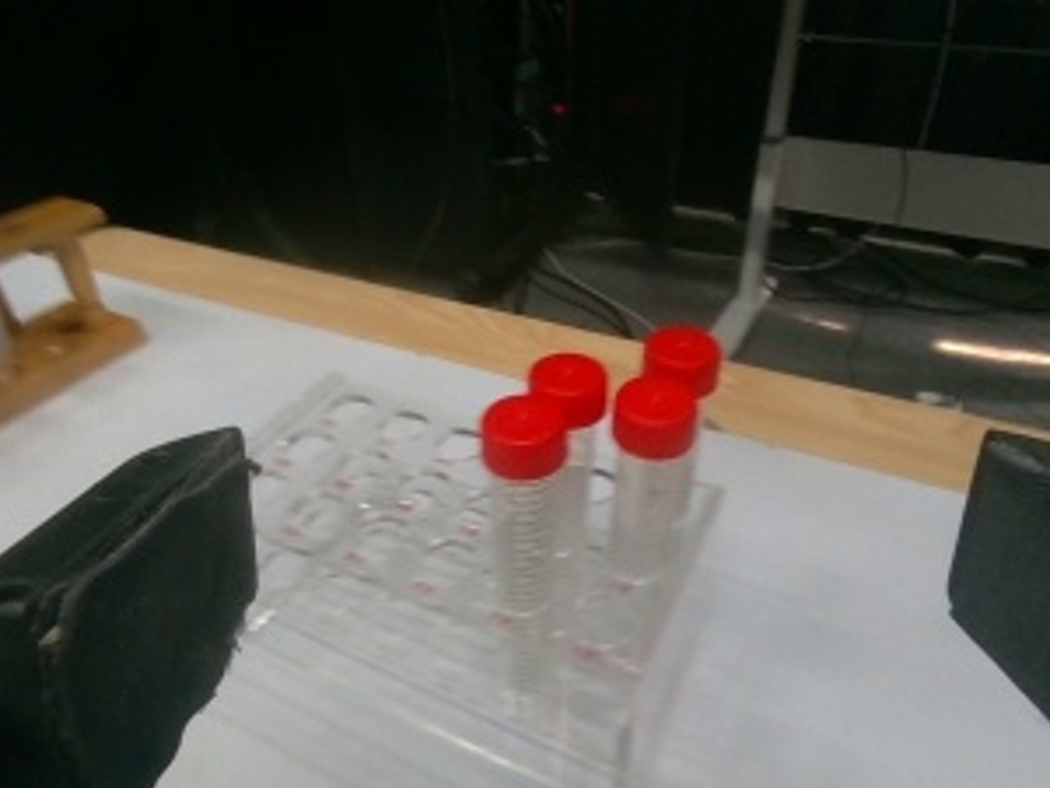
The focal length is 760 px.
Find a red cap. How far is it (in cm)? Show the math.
Pixel: (523, 429)
Opposite edges: (481, 437), (565, 437)
Size in pixels = 565 - 481 = 84 px
Actual size ≈ 1.9 cm
Depth = focal length × actual size / size in pixels = 760 × 1.9 / 84 = 17.2 cm
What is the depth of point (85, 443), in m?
0.382
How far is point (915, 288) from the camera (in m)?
1.787
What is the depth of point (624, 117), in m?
1.781
